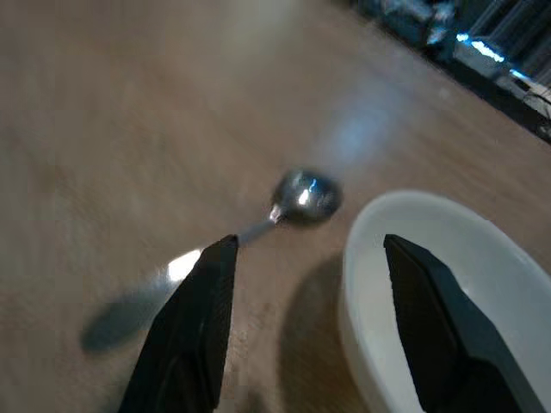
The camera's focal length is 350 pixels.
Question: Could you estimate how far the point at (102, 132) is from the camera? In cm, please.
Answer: 19.7 cm

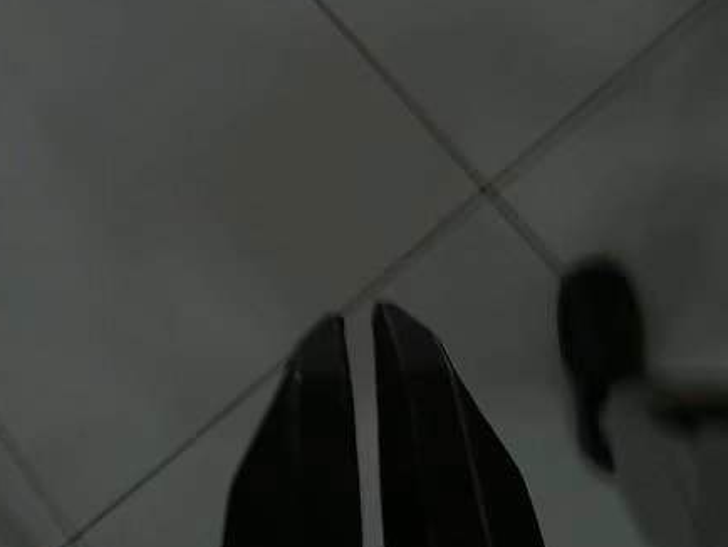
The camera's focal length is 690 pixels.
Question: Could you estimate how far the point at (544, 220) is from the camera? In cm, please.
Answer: 69.4 cm

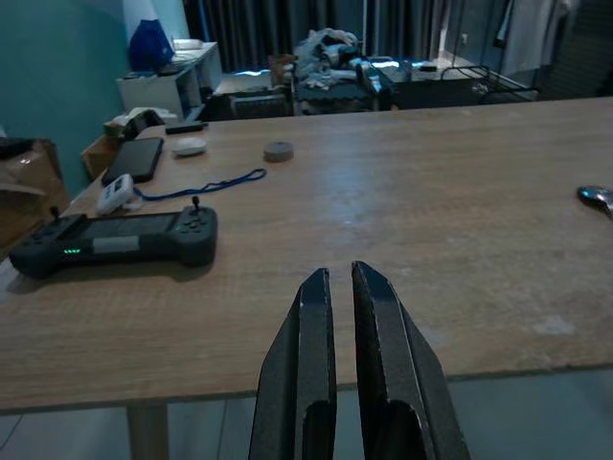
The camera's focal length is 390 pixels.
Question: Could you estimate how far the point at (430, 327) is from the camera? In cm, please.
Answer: 32.7 cm

